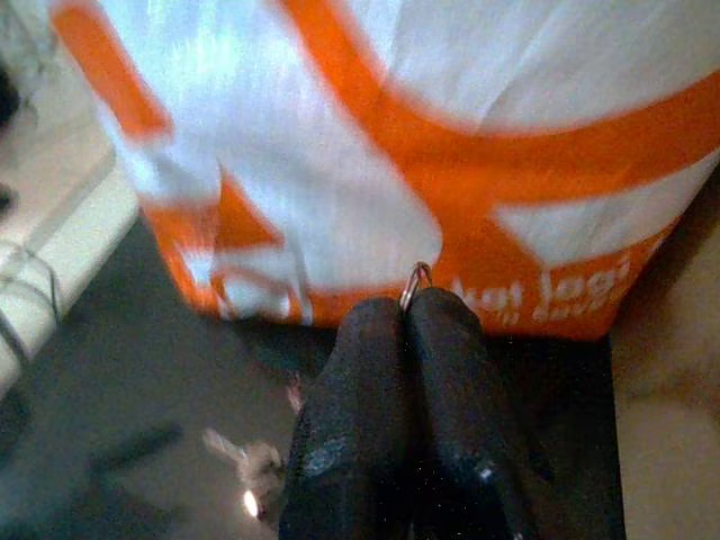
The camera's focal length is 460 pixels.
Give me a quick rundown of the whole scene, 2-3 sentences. A white and orange printed bag fills most of the upper view, with dark gripper fingers reaching toward it from the bottom. A dark surface lies below, with a small blurry pale object at lower left. There's a pale ledge with cables on the left and a brownish area on the right.
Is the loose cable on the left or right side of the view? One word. Left
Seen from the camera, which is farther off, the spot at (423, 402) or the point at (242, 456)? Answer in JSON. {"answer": "point at (242, 456)"}
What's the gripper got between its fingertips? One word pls Ring
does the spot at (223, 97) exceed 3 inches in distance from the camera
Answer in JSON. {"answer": true}
